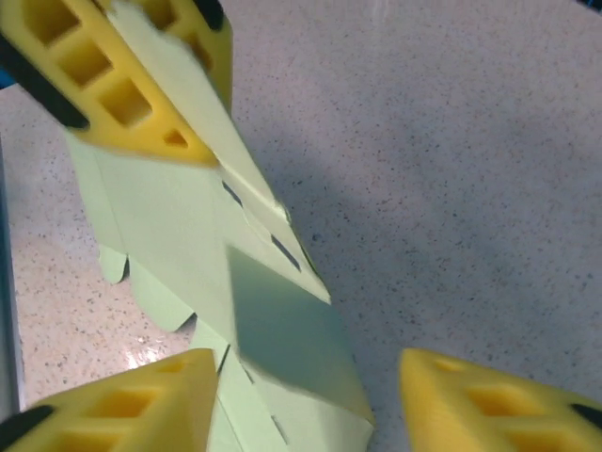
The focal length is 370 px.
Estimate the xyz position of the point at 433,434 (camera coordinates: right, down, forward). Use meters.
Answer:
(0.026, 0.040, 0.071)

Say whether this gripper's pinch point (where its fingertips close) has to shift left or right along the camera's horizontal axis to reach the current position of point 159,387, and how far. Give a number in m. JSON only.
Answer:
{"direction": "left", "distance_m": 0.029}

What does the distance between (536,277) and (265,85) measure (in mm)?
352

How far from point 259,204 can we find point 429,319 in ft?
0.757

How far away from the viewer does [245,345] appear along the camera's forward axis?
0.309 feet

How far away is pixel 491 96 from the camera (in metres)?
0.388

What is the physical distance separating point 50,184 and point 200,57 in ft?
1.349

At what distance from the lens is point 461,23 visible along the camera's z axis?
17.78 inches

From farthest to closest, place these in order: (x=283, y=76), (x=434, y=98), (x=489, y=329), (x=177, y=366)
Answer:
(x=283, y=76) → (x=434, y=98) → (x=489, y=329) → (x=177, y=366)

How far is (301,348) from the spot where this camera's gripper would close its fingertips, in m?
0.007

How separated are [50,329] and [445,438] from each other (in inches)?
14.62

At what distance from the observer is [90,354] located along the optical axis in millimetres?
313

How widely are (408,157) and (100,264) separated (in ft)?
1.050

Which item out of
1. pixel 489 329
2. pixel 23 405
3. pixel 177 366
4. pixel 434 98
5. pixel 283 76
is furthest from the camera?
pixel 283 76

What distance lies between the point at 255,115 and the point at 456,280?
0.280m

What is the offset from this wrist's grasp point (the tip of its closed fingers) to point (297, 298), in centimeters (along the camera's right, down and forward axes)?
(-0.3, -1.4, 1.9)

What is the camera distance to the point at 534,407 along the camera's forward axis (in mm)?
63

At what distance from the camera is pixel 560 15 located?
0.432 m

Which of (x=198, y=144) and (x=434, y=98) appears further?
(x=434, y=98)

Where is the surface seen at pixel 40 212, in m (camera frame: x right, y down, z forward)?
(-0.288, -0.019, 0.402)

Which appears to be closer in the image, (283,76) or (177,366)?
(177,366)

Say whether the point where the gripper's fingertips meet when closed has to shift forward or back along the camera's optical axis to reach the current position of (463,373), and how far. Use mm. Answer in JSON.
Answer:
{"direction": "back", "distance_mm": 18}

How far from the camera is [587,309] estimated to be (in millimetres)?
274

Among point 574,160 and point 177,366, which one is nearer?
point 177,366

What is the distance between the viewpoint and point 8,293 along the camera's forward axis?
0.356 metres

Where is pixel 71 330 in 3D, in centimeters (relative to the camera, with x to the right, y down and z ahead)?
(-20.7, 9.1, 32.7)

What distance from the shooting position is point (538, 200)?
1.059 feet
